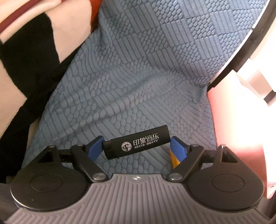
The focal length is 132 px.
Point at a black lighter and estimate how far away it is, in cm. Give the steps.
Pixel: (138, 142)
Endpoints: (103, 151), (169, 134)
Size in the image = sqrt((169 - 103)**2 + (151 - 134)**2) = 68 px
Actual size ~ 7.1 cm
Distance from the camera = focal length * actual size / size in the image = 132 * 7.1 / 68 = 13.8 cm
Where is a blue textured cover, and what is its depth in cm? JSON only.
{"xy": [138, 77], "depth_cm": 26.3}
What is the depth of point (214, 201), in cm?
4.0
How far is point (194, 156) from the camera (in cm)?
8.1
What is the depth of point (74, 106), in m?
0.171
